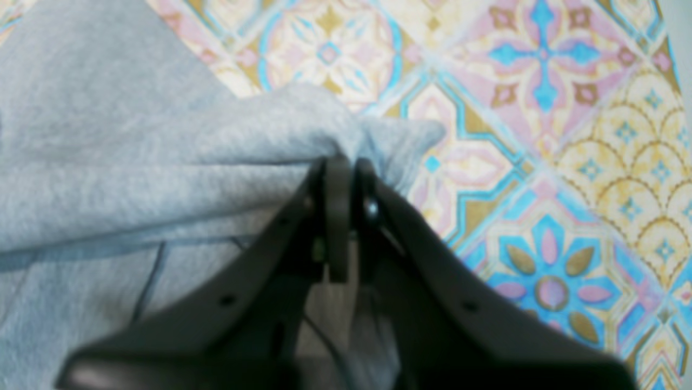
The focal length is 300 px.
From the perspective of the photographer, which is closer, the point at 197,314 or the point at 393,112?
the point at 197,314

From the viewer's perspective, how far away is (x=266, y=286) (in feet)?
0.208

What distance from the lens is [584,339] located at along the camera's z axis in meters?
0.153

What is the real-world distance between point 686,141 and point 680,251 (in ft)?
0.202

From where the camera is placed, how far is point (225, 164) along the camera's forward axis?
0.149 meters

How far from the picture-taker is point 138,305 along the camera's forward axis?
152mm

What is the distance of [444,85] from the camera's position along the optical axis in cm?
17.2

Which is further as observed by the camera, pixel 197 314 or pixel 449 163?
pixel 449 163

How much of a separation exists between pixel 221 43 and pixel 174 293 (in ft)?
0.488

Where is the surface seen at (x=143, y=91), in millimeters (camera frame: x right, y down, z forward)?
(-111, -57, 162)

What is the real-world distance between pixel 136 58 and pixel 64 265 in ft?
0.388

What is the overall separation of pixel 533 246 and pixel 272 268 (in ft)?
0.493

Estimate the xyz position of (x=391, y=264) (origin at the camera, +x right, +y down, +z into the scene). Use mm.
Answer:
(13, 19, 82)

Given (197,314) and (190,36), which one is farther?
(190,36)

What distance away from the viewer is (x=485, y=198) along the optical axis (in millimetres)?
164

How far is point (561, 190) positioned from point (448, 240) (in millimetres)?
68

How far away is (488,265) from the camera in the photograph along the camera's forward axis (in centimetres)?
16.0

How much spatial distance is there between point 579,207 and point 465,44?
4.43 inches

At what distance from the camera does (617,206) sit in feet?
0.526

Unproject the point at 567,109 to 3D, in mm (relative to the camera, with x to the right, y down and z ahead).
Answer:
(126, -49, 167)

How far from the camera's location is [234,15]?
0.186 meters
